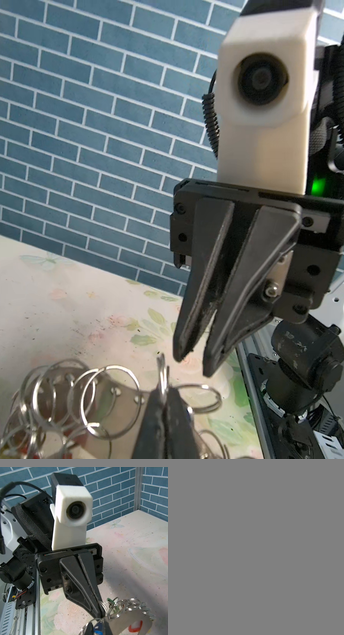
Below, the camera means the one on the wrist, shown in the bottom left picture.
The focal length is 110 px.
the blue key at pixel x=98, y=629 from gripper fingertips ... 0.7in
